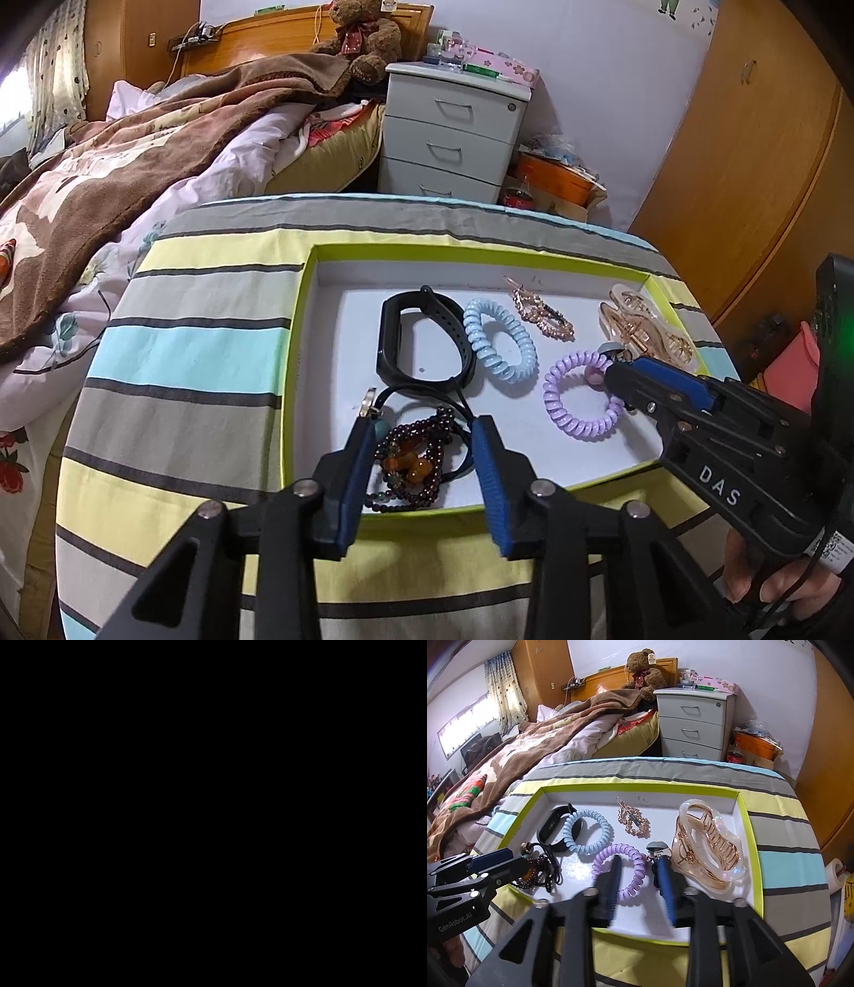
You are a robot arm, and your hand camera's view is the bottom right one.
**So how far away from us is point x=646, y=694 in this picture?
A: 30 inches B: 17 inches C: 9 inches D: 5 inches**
A

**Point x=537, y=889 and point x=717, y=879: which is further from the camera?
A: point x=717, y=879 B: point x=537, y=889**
B

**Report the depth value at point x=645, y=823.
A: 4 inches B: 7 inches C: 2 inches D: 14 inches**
B

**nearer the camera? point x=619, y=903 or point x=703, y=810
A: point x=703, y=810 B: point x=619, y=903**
B

